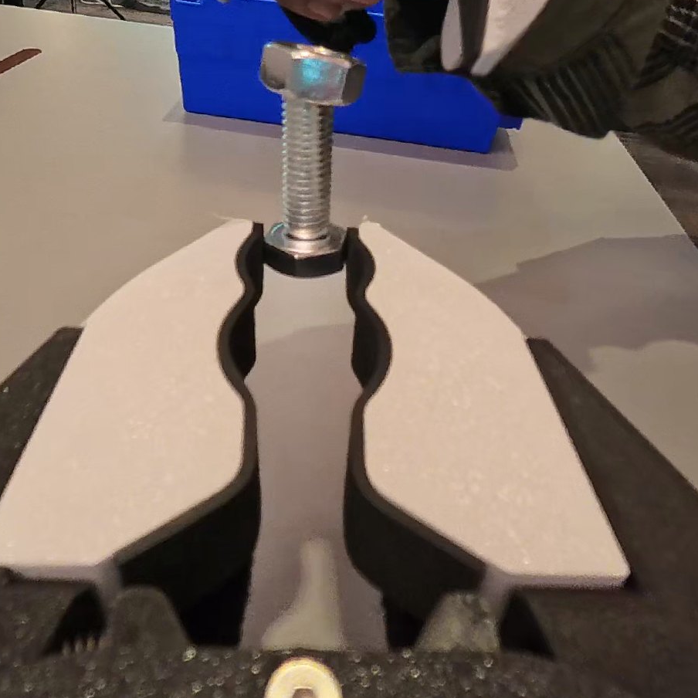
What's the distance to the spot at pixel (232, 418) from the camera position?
approx. 0.080 metres
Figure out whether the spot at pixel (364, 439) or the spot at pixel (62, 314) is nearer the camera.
the spot at pixel (364, 439)
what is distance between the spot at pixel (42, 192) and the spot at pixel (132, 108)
approx. 0.164 metres
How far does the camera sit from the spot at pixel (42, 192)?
approx. 0.383 metres
